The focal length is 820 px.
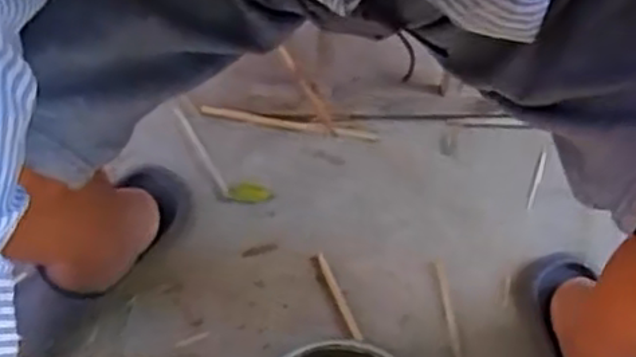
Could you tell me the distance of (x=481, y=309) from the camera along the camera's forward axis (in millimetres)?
823

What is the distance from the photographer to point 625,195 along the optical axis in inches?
18.18

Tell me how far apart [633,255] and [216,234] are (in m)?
0.431

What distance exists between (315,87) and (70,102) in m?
0.481

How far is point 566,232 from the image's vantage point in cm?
84.0

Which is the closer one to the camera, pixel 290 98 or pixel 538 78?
pixel 538 78

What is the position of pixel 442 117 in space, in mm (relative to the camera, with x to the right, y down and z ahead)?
(134, -65, 897)

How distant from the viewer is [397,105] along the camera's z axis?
2.911 feet

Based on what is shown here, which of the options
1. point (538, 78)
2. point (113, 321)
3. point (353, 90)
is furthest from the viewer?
point (353, 90)

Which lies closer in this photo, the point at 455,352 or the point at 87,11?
the point at 87,11

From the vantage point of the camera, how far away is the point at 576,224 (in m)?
0.840

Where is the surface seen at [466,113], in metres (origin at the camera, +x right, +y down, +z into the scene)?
(0.157, -0.068, 0.883)

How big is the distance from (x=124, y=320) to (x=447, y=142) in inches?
14.86

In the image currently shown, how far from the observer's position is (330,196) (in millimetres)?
874

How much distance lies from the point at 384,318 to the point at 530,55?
39.3 cm

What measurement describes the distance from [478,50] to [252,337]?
0.421 m

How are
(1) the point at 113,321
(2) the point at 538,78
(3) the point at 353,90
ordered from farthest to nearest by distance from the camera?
(3) the point at 353,90 > (1) the point at 113,321 > (2) the point at 538,78

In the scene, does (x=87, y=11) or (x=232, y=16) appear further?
(x=232, y=16)

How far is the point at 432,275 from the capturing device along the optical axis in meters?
0.836

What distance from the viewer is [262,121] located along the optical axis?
2.893 feet

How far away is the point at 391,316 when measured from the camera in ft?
2.693

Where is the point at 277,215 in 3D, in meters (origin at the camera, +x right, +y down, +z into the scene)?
(-0.042, 0.039, 0.860)

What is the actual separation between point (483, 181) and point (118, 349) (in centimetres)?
42.4
